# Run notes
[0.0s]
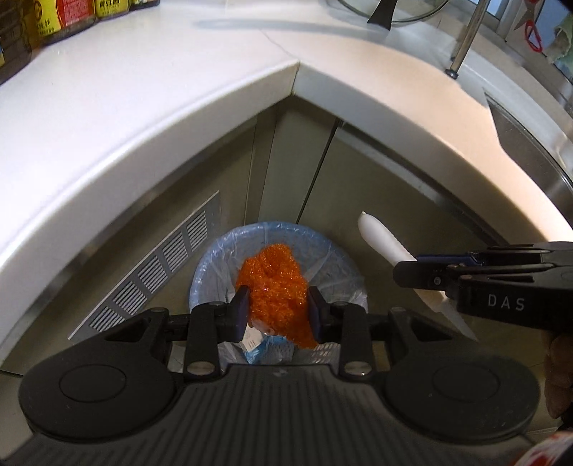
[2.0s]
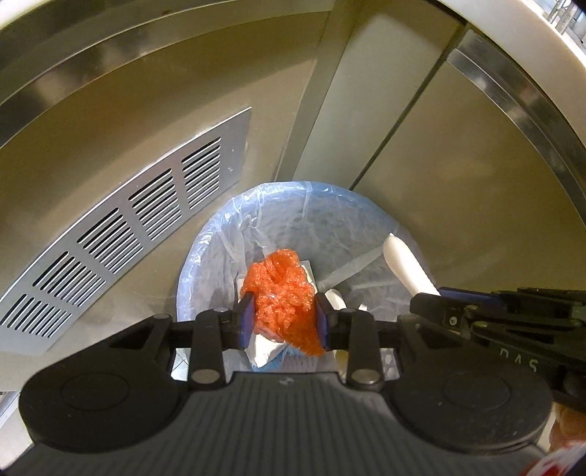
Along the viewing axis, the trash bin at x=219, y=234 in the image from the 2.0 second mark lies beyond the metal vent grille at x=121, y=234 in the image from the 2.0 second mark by four inches.
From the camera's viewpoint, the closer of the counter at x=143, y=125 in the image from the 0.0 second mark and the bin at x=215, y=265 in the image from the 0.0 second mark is the counter.
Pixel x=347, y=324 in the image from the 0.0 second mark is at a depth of three inches.
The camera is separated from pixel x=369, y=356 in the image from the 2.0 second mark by three inches.
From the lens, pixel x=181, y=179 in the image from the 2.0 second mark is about six inches away.
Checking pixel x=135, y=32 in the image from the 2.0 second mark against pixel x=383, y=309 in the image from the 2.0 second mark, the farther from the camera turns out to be pixel x=383, y=309 in the image from the 2.0 second mark.
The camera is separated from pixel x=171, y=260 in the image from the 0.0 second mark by eleven inches.
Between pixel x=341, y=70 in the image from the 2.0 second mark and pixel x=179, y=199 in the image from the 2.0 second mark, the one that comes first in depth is pixel x=179, y=199 in the image from the 2.0 second mark.
